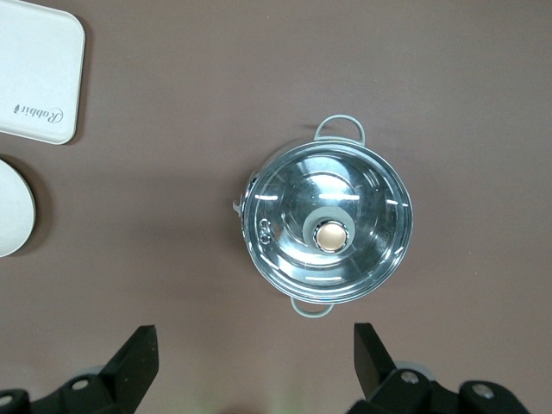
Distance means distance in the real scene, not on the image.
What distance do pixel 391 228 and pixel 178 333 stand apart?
464 millimetres

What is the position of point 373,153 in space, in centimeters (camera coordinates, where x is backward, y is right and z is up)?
(-45.4, 13.0, 7.4)

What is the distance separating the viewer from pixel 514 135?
0.574 m

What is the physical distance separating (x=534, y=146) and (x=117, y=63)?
0.738 metres

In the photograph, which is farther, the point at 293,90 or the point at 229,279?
the point at 229,279

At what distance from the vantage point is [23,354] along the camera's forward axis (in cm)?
69.4

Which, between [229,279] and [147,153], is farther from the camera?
[229,279]

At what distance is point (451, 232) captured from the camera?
612 mm

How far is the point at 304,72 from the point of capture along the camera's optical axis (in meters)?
0.566

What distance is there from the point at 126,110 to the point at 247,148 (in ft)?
0.735

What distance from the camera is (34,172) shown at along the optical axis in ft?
2.021

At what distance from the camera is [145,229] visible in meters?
0.631

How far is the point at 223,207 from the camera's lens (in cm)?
61.8

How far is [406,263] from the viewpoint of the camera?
0.627 metres

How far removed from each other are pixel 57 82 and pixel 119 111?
115 millimetres

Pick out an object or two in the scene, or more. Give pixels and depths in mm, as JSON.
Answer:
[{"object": "pot", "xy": [325, 223], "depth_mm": 424}]

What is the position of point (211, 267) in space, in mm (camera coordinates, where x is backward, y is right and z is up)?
(-642, -128, -114)
